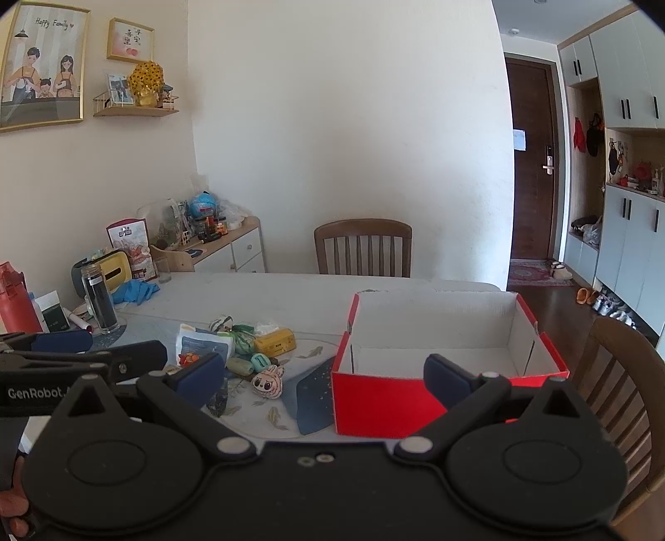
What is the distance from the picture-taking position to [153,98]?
101.1 cm

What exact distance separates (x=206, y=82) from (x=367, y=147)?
0.969m

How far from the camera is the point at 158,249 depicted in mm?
1048

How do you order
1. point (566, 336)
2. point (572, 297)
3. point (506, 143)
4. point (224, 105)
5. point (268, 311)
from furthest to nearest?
1. point (572, 297)
2. point (566, 336)
3. point (224, 105)
4. point (506, 143)
5. point (268, 311)

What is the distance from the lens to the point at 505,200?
1253 mm

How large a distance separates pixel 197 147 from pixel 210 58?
53.2 centimetres

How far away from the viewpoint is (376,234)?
4.580 ft

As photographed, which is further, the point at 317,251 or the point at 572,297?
the point at 572,297

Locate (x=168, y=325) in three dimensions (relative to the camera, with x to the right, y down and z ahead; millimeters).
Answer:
(-384, 100, 684)

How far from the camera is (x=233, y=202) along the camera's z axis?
62.47 inches

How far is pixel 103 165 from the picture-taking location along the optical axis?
3.076ft

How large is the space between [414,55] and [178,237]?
137.1 cm

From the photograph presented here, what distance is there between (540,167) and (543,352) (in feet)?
9.903

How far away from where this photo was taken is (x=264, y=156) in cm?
145.1

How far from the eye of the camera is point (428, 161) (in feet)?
4.215

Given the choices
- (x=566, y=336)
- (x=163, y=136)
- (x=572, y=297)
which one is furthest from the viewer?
(x=572, y=297)

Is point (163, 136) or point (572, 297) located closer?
point (163, 136)

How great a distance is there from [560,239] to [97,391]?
3.445m

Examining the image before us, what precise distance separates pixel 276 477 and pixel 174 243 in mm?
1388

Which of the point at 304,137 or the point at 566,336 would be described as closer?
the point at 304,137

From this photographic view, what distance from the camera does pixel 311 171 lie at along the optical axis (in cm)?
143.2

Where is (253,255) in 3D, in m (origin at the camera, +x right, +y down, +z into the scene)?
(-0.365, -0.145, 1.530)

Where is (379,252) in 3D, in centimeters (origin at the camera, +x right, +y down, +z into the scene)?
(25.2, -15.1, 145.4)
